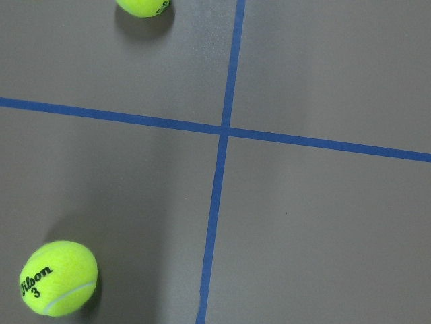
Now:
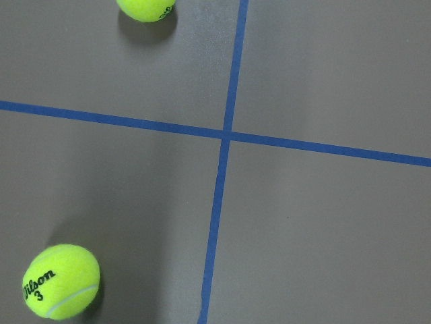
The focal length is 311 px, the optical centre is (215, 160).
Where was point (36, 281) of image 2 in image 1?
[32, 277]
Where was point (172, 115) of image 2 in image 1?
[170, 110]
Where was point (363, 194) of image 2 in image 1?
[362, 189]
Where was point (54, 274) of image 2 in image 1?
[51, 270]
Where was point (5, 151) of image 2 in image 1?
[2, 148]
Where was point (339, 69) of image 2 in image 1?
[338, 63]
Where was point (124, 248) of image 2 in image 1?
[122, 245]
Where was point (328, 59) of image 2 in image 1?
[327, 54]
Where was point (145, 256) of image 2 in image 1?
[143, 252]
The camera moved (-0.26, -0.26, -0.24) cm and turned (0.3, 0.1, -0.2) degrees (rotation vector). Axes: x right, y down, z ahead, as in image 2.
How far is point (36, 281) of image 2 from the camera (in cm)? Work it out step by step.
Same point in image 1: (32, 277)
Lens distortion: small
Corrected for the turn = (32, 277) rotated by (-0.3, -0.1, 0.2) degrees = (30, 278)
Parallax in x = 30 − 36 = -6 px, too small to triangulate
Estimated depth ≈ 27.9 cm
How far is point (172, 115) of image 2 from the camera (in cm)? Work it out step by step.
Same point in image 1: (170, 110)
Lens distortion: small
Corrected for the turn = (170, 110) rotated by (-0.3, -0.1, 0.2) degrees = (170, 111)
Parallax in y = 111 − 115 = -4 px, too small to triangulate
Estimated depth ≈ 35.8 cm
